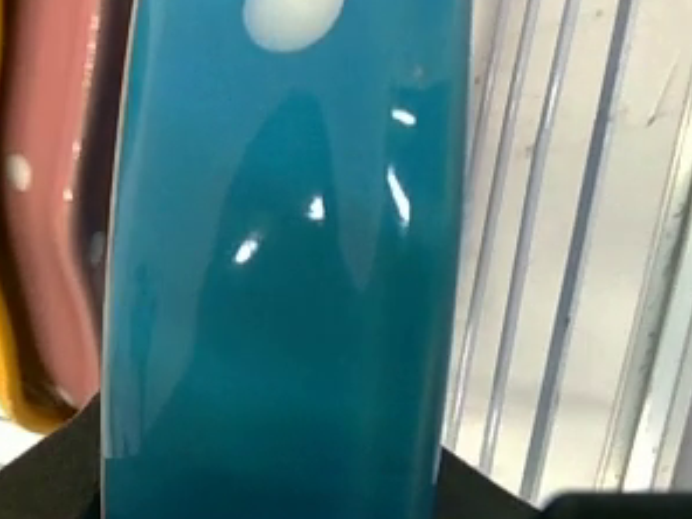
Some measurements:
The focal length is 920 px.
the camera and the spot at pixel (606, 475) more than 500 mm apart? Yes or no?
No.

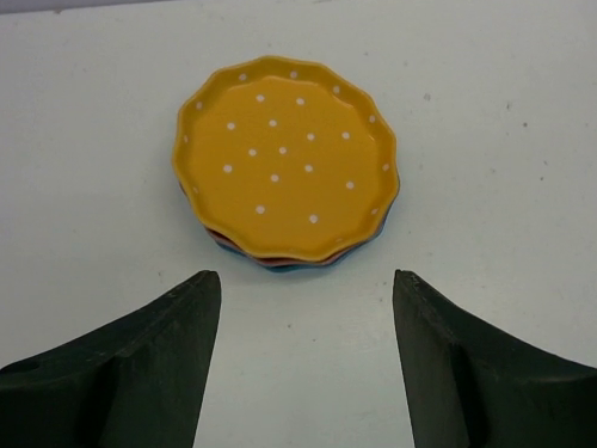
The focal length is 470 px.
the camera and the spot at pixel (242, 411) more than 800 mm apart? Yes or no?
No.

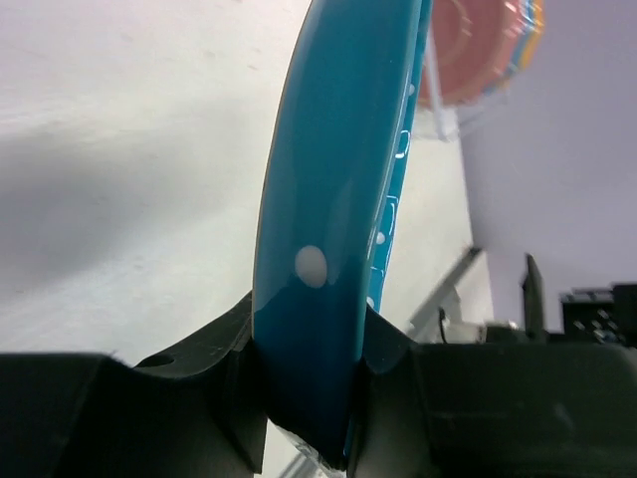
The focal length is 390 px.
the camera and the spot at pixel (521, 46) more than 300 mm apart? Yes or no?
Yes.

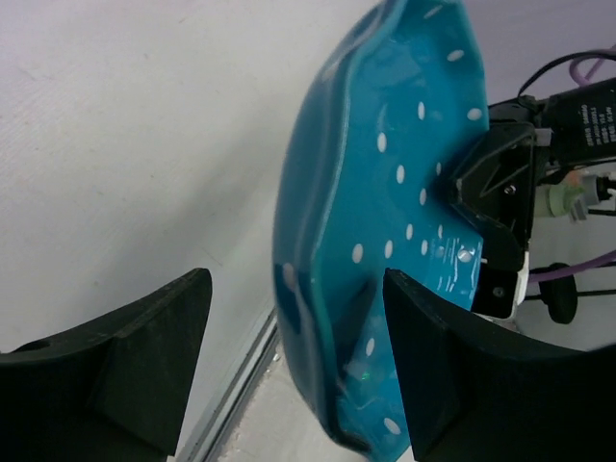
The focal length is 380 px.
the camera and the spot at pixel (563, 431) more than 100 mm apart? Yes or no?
No.

